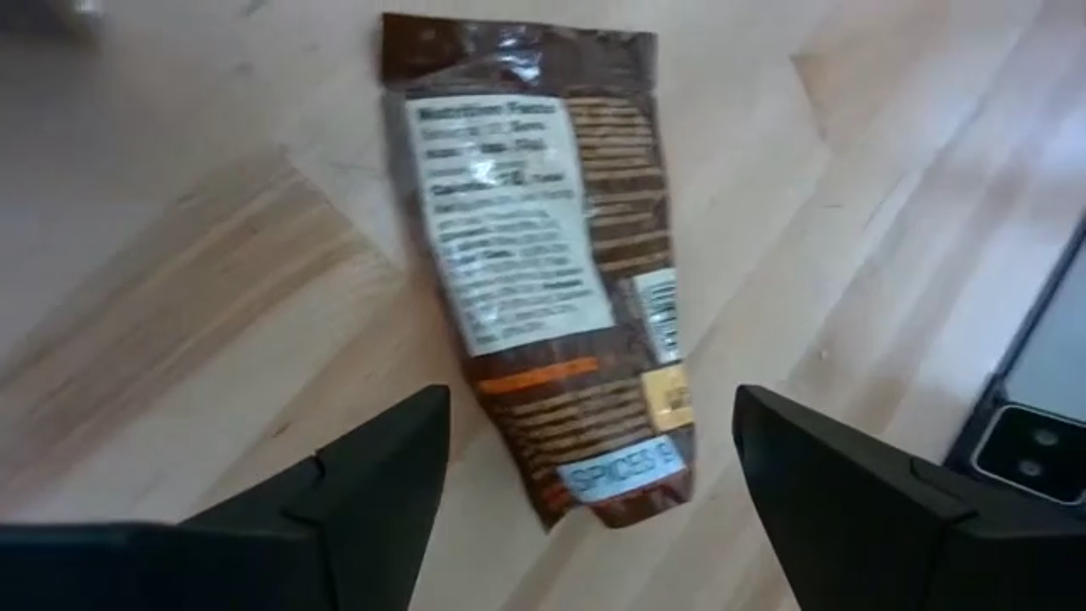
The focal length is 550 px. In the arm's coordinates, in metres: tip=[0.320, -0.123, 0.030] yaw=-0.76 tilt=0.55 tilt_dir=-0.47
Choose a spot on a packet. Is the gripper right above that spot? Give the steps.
Packet: at (543, 270)
Where the gripper would land: (546, 378)
Offset right in the image: about 0.006 m
Offset up in the image: about 0.023 m
Image right, in the arm's axes = (cos(yaw), sin(yaw)) = (cos(-0.76), sin(-0.76)) = (0.725, -0.689)
Image up, in the arm's axes = (-sin(yaw), cos(yaw)) = (0.689, 0.725)
Move = offset right * image right + offset up * image up = 0.006 * (0.725, -0.689) + 0.023 * (0.689, 0.725) = (0.020, 0.013) m
New position = tip + move = (0.320, -0.123) + (0.020, 0.013) = (0.340, -0.110) m
Length of the move = sqrt(0.020^2 + 0.013^2) = 0.024 m
Lined up (within 0.02 m)? 0.024 >= 0.02, so no
